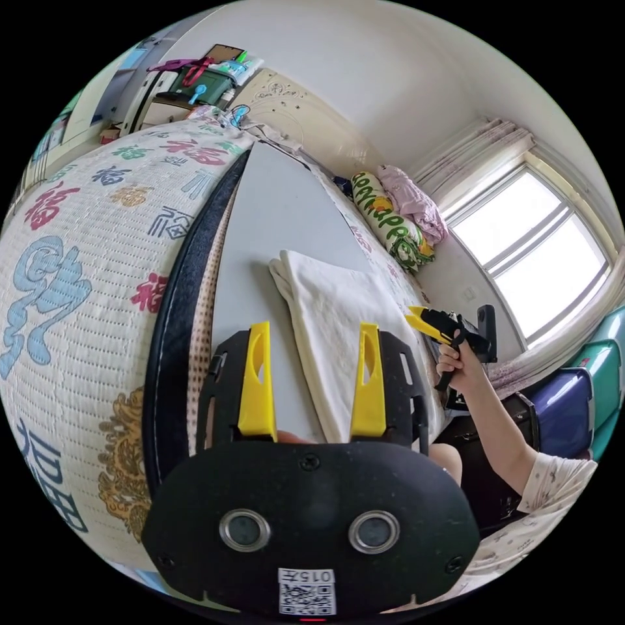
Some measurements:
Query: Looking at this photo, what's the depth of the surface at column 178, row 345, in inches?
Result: approximately 7.7 inches
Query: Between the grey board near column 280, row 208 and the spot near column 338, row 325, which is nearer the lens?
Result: the spot near column 338, row 325
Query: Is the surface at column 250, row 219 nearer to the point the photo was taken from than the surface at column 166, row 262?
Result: no
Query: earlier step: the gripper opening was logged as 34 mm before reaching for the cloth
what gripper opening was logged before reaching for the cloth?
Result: the gripper opening was logged as 34 mm.
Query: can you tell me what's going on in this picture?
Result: a fisheye view of a bedroom where someone holds a gripper near a folded white cloth on a grey board, on a bed with a patterned cover.
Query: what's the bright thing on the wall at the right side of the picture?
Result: it's a window with curtains beside it.
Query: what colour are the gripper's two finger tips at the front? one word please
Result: yellow
